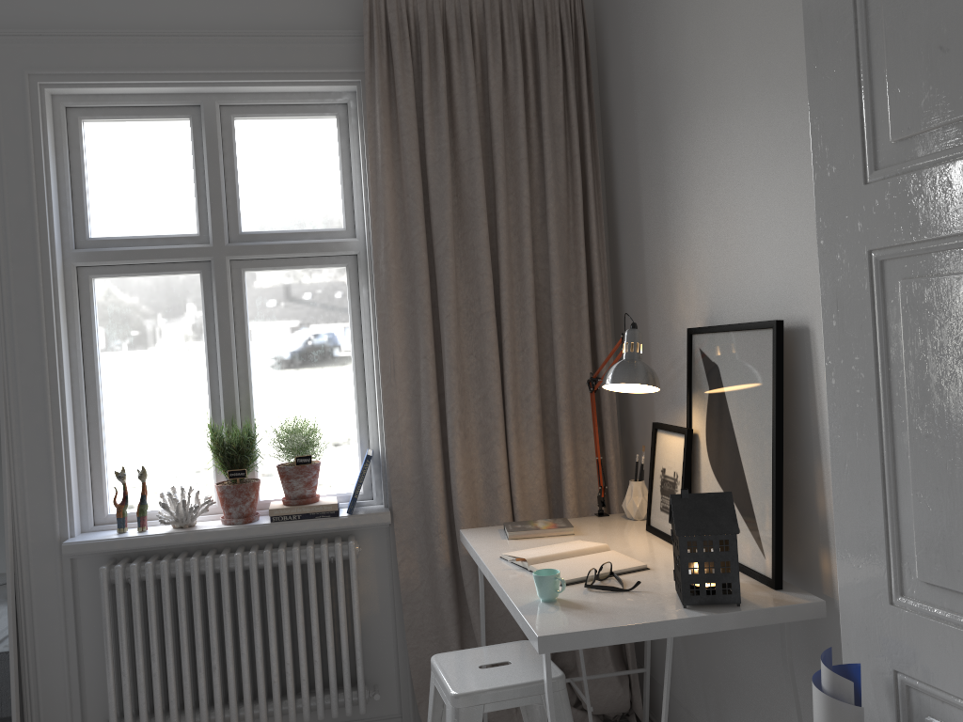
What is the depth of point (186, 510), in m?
2.801
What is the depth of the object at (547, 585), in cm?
192.6
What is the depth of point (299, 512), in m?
2.950
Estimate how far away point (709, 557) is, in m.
1.792
